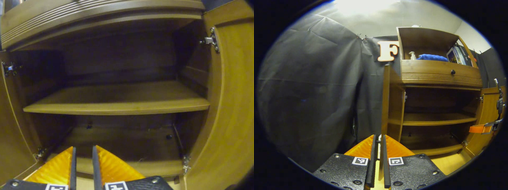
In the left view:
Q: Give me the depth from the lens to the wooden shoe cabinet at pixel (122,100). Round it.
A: approximately 0.36 meters
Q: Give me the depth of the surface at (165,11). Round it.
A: approximately 0.21 meters
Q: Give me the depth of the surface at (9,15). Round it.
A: approximately 0.22 meters
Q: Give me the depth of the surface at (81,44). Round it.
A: approximately 0.52 meters
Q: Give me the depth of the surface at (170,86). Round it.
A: approximately 0.44 meters
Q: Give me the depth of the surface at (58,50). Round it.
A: approximately 0.52 meters
